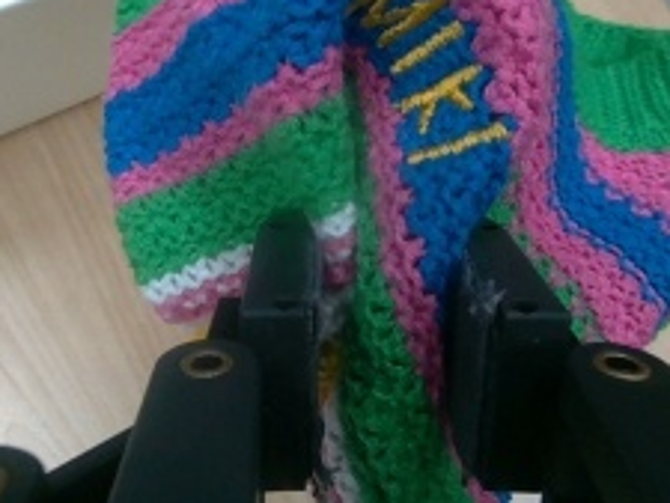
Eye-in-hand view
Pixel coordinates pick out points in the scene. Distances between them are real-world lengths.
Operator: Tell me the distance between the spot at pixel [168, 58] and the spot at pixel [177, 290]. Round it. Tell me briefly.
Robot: Just about 0.04 meters.
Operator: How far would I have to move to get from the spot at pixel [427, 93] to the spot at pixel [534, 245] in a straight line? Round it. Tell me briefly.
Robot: That's roughly 0.04 meters.
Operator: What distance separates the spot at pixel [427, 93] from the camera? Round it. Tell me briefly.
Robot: Around 0.09 meters.
